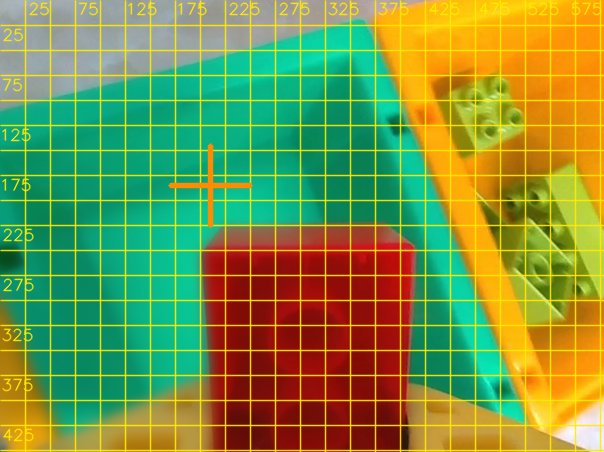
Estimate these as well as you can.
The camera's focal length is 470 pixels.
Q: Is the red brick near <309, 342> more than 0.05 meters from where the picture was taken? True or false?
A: true
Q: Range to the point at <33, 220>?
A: 0.125 meters
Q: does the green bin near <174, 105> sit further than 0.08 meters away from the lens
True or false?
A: true
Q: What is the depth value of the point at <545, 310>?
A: 0.185 meters
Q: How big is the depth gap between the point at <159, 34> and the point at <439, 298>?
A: 0.061 meters
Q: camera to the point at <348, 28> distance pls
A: 0.143 meters
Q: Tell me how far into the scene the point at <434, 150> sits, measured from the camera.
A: 0.144 meters
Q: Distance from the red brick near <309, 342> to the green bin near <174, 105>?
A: 0.084 meters
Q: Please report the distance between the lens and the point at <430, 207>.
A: 0.143 meters
